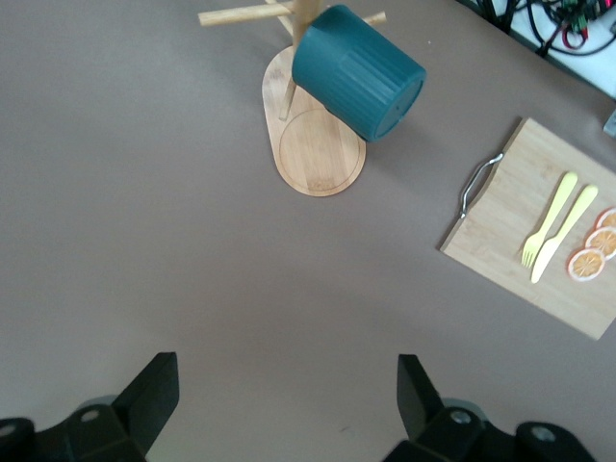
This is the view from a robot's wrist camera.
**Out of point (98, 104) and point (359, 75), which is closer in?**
point (359, 75)

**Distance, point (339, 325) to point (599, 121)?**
approx. 20.3 inches

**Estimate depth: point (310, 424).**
approx. 25.9 inches

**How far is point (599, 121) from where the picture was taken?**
approx. 22.5 inches

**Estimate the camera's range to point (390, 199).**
approx. 23.0 inches

